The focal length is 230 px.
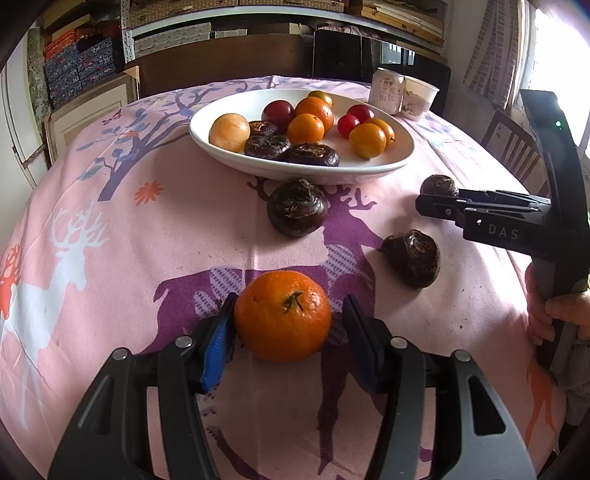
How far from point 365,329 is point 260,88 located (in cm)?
47.7

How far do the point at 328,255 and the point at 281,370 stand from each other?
80 mm

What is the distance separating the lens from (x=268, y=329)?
89 millimetres

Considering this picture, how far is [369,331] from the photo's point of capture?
8.4cm

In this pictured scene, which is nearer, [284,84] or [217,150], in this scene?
[217,150]

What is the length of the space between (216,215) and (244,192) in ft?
0.107

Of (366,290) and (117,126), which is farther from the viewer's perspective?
(117,126)

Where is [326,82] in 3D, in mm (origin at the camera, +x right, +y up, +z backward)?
(89, 408, -469)

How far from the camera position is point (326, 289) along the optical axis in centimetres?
13.5

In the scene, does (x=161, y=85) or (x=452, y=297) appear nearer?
(x=452, y=297)

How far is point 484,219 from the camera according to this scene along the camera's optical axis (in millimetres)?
98

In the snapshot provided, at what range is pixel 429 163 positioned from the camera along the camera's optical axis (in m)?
0.249

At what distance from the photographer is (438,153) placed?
27.3 centimetres

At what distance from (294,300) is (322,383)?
0.050 m

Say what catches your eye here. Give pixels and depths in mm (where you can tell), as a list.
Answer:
- orange [283,315]: 90 mm
- white oval plate [399,157]

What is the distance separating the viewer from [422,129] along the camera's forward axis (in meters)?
0.326

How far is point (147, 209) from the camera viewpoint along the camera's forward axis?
0.168 meters

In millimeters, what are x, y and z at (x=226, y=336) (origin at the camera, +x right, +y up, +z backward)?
(-29, -42, -93)
